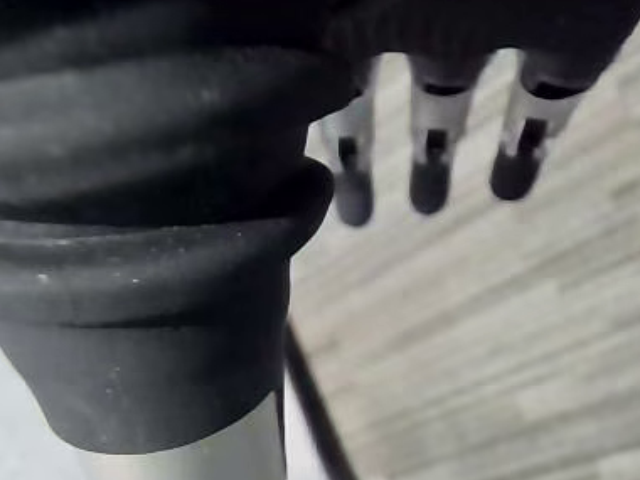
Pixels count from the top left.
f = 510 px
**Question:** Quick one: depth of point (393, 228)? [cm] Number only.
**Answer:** 68.0

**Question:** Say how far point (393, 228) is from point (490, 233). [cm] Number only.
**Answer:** 13.6

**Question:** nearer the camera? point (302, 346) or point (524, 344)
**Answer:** point (524, 344)

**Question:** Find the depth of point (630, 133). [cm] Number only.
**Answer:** 50.9

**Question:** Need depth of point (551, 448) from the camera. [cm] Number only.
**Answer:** 55.1

